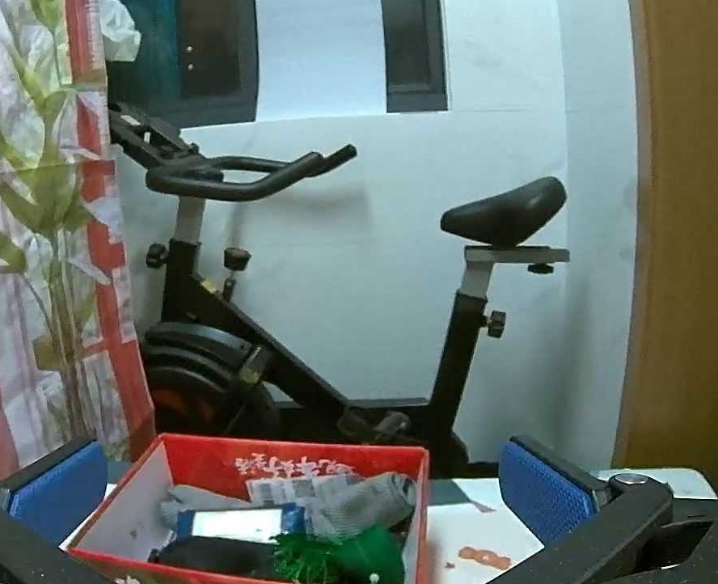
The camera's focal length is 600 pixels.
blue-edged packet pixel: <243, 522>
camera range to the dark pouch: 50.9 cm
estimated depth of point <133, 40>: 142.2 cm
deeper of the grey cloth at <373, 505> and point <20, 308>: point <20, 308>
